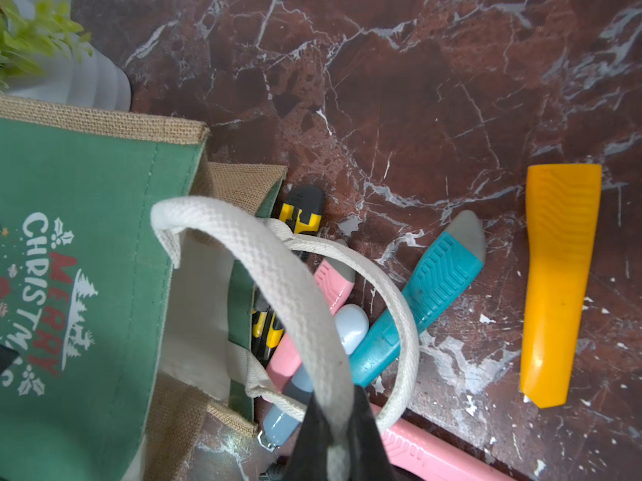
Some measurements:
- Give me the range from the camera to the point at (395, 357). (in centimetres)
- ~20.1 cm.
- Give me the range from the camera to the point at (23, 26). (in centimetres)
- ~24.5 cm.
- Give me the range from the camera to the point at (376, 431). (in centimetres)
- ~7.0 cm.
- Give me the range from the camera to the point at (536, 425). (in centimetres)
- ~16.6 cm.
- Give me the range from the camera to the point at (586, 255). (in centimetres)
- ~14.7 cm.
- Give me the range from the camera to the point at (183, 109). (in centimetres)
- ~33.2 cm.
